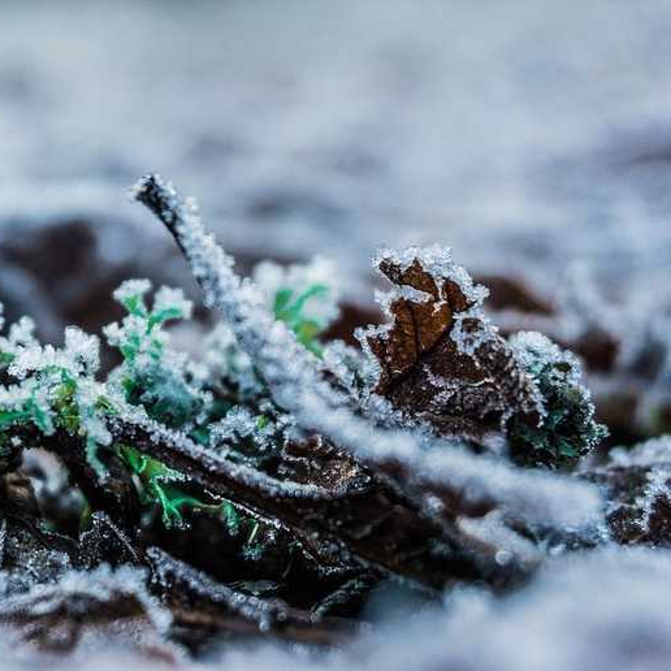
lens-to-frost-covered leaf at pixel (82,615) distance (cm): 12.9
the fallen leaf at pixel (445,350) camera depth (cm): 14.3
